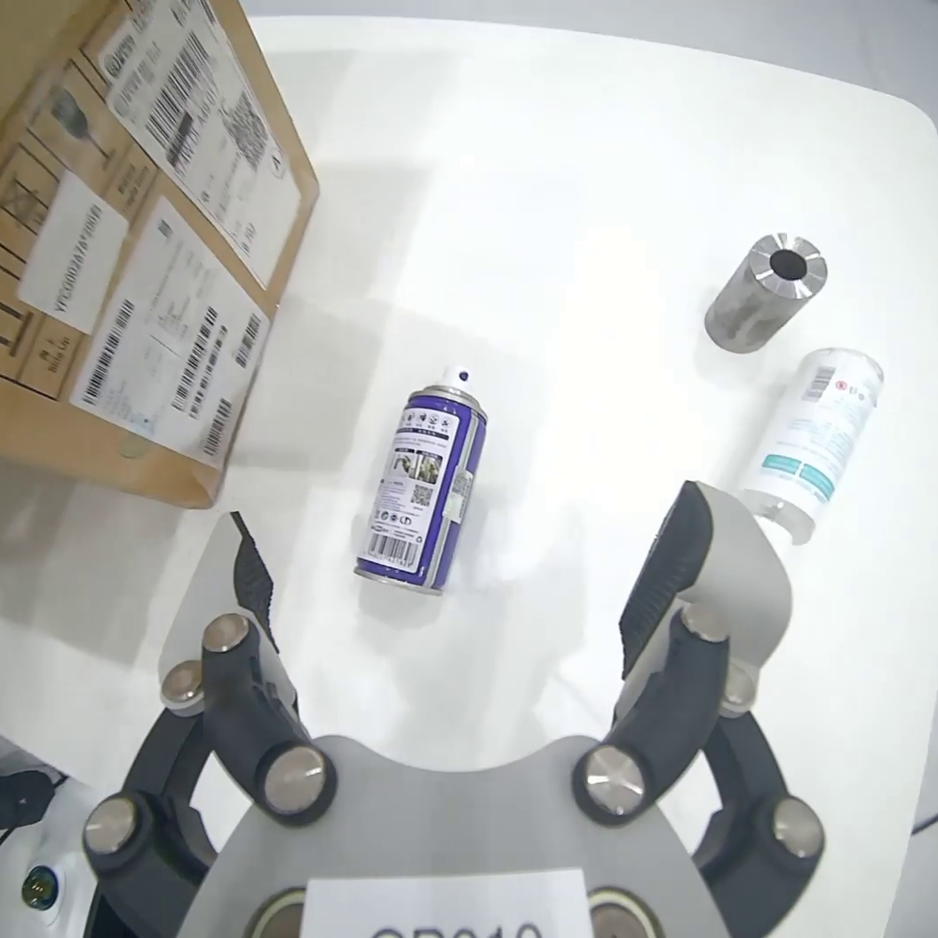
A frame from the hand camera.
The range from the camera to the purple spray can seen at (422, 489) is 8 inches.
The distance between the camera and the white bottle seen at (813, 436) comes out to 8 inches.
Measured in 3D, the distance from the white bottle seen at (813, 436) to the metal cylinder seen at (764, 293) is 3 inches.
